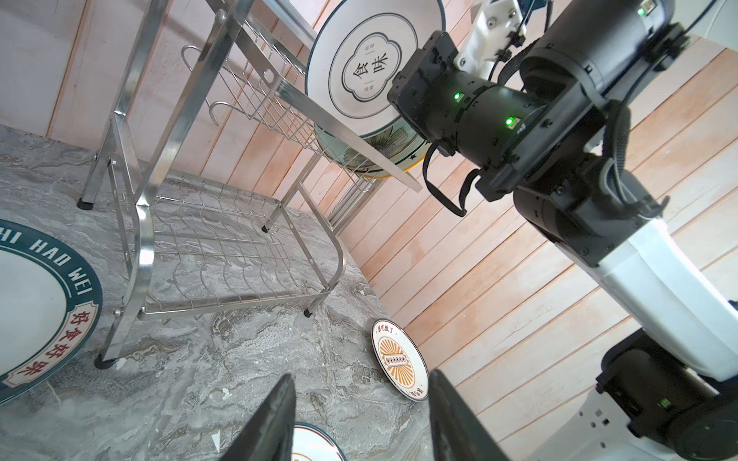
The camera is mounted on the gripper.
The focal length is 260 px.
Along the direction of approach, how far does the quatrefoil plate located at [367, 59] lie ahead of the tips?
34.3cm forward.
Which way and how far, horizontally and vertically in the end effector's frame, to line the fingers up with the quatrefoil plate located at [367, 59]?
0.6cm right; 12.8cm up.
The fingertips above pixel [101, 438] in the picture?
Yes.
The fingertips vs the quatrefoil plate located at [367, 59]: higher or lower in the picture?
Lower.
